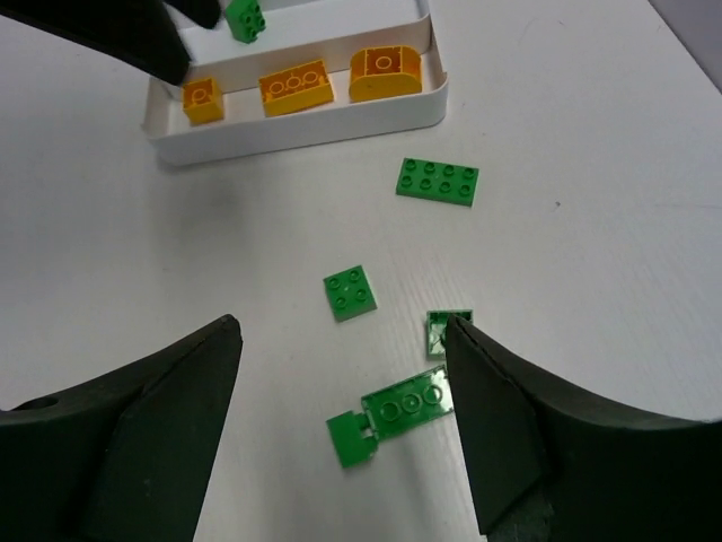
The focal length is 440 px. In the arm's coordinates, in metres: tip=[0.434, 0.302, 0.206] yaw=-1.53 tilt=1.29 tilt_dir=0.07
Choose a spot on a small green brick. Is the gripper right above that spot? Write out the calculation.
Small green brick: at (437, 181)
Going straight down, the gripper lands at: (375, 398)
Error right in the image ≈ 0.052 m
Error up in the image ≈ 0.172 m
Image right, in the arm's axes = (cos(yaw), sin(yaw)) = (cos(-1.53), sin(-1.53)) = (0.041, -0.999)
Image up, in the arm's axes = (-sin(yaw), cos(yaw)) = (0.999, 0.041)
Move = error right × image right + error up × image up = 0.052 × (0.041, -0.999) + 0.172 × (0.999, 0.041) = (0.174, -0.045) m
New position = tip + move = (0.434, 0.302) + (0.174, -0.045) = (0.608, 0.257) m
Distance to move = √(0.174² + (-0.045)²) = 0.180 m
Lined up (within 0.02 m)? 0.180 ≥ 0.02, so no
